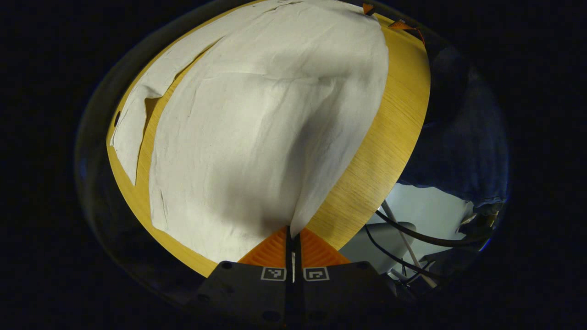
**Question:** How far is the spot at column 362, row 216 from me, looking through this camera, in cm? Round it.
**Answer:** About 14 centimeters.

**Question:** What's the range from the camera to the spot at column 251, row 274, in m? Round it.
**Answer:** About 0.06 meters.

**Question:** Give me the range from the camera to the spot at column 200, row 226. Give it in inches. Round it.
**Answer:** About 6 inches.

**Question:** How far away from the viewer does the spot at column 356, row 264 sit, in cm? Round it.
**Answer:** About 6 centimeters.

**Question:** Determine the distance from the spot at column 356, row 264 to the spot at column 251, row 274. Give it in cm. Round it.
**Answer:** About 6 centimeters.

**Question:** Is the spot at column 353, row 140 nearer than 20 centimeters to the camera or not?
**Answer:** Yep.

